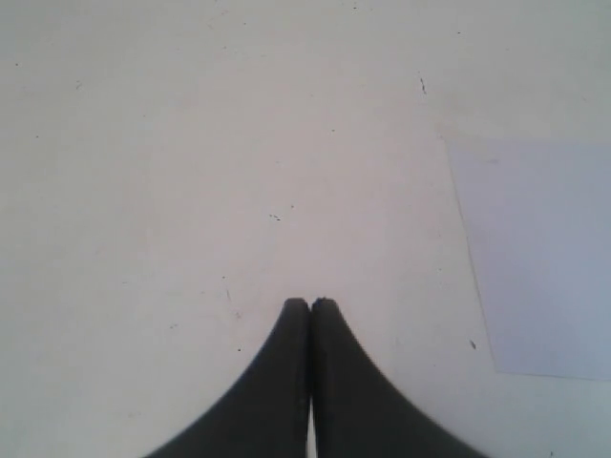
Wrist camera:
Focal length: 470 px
<question>From pixel 529,130, how far is pixel 141,372 (centimeters)?</question>
<answer>35.5 centimeters</answer>
<question>How far from pixel 425,181 is pixel 33,81 (centimeters)?</question>
<answer>37.3 centimeters</answer>
<question>Please report how much more distance separates the camera from pixel 33,81 than from pixel 141,372. (Unit: centimeters)</question>
<answer>20.9 centimeters</answer>
<question>Estimate how far from the lens pixel 425,181 is. (Unit: centimeters)</question>
<answer>35.2 centimeters</answer>
<question>Pixel 529,130 — depth (centimeters)?</question>
<answer>40.6 centimeters</answer>
<question>Is pixel 568,135 more remote from the camera than pixel 117,56? (Y/N)</question>
<answer>N</answer>
